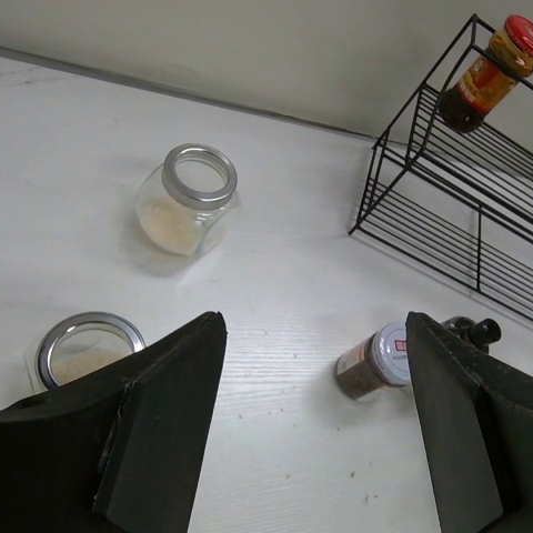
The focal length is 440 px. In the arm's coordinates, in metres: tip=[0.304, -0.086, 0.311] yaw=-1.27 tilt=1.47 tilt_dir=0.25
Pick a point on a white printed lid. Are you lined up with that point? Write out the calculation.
White printed lid: at (389, 347)
Where the gripper would land if it went straight down: (177, 460)
Offset right in the image ≈ 0.167 m
Offset up in the image ≈ 0.100 m
Image right, in the arm's axes = (cos(yaw), sin(yaw)) = (cos(-1.27), sin(-1.27)) = (0.296, -0.955)
Image up, in the arm's axes = (-sin(yaw), cos(yaw)) = (0.955, 0.296)
Move = offset right · image right + offset up · image up = 0.167 · (0.296, -0.955) + 0.100 · (0.955, 0.296) = (0.145, -0.130) m
Target = tip + move = (0.304, -0.086) + (0.145, -0.130) = (0.449, -0.216) m
Distance to move = √(0.145² + (-0.130)²) = 0.195 m
Lined up (within 0.02 m)? 0.195 ≥ 0.02, so no
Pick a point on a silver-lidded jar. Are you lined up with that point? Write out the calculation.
Silver-lidded jar: at (88, 341)
Where the gripper would land if it went straight down: (177, 460)
Offset right in the image ≈ -0.097 m
Offset up in the image ≈ 0.093 m
Image right, in the arm's axes = (cos(yaw), sin(yaw)) = (cos(-1.27), sin(-1.27)) = (0.296, -0.955)
Image up, in the arm's axes = (-sin(yaw), cos(yaw)) = (0.955, 0.296)
Move = offset right · image right + offset up · image up = -0.097 · (0.296, -0.955) + 0.093 · (0.955, 0.296) = (0.060, 0.120) m
Target = tip + move = (0.304, -0.086) + (0.060, 0.120) = (0.364, 0.034) m
Distance to move = √(0.060² + 0.120²) = 0.134 m
Lined up (within 0.02 m)? 0.134 ≥ 0.02, so no
